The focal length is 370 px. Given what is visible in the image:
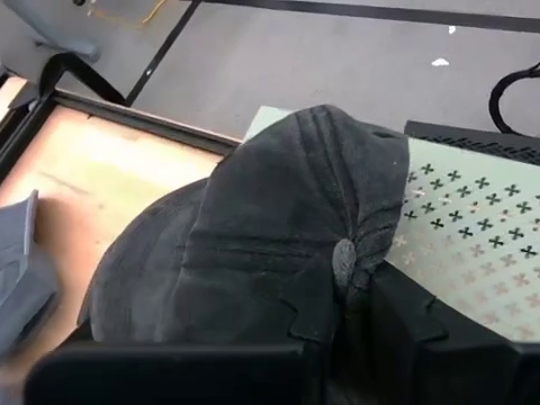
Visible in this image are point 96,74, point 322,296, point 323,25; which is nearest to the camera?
point 322,296

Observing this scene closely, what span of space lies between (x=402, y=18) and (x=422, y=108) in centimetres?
52.5

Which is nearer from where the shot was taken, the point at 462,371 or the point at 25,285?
the point at 462,371

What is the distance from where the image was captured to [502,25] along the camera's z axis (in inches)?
55.01

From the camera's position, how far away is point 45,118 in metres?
0.688

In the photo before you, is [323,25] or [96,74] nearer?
[96,74]

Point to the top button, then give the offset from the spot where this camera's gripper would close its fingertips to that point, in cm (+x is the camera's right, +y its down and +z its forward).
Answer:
(343, 261), offset (-0.2, -0.4, -1.5)

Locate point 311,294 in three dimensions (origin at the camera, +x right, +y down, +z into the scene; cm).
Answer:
(0.9, 1.9, 7.5)

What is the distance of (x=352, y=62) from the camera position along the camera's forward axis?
1.636 m

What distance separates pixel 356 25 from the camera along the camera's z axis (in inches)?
67.65

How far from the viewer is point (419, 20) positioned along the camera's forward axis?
1.577 metres

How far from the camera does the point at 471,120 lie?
50.81 inches

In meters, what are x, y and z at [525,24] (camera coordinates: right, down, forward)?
(1.030, -0.720, 1.356)

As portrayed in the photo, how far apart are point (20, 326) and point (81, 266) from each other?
93mm

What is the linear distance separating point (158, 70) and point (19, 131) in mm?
1650

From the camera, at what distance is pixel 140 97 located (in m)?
2.146

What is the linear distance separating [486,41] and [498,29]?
73 millimetres

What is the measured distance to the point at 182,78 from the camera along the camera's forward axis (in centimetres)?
207.3
